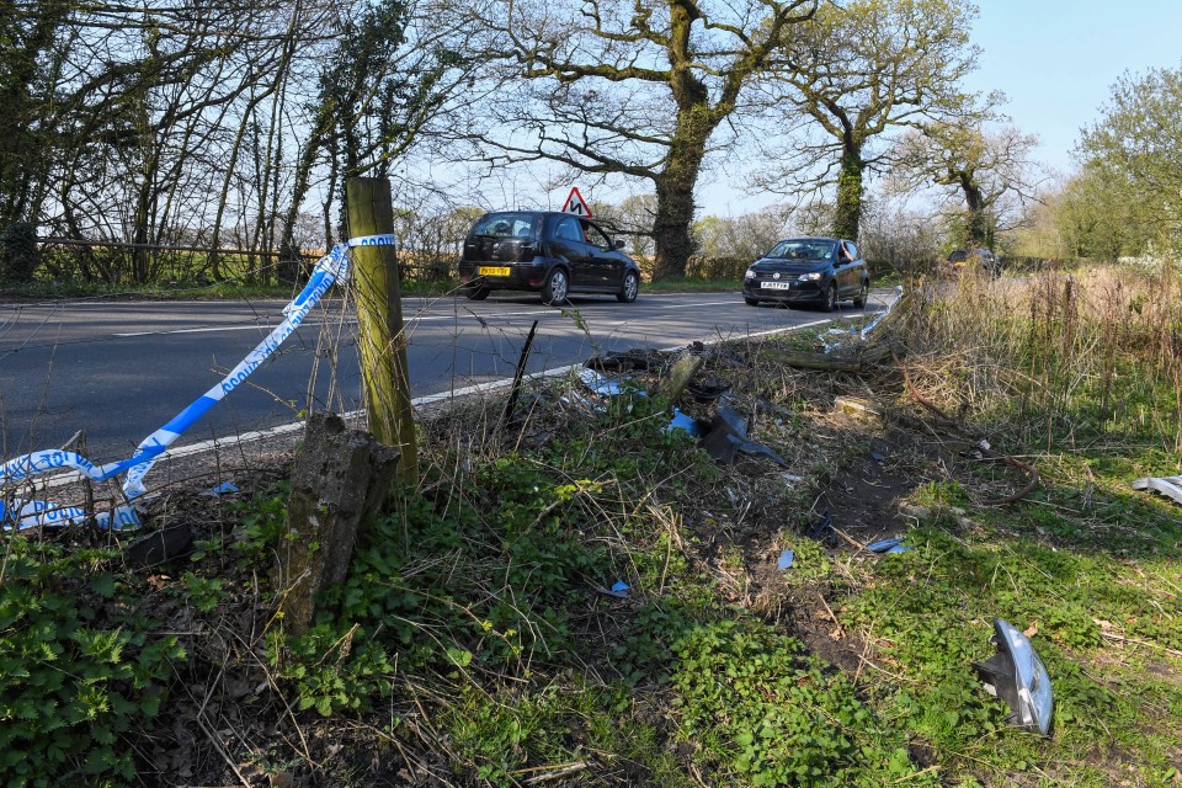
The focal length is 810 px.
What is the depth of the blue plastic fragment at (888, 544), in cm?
450.8
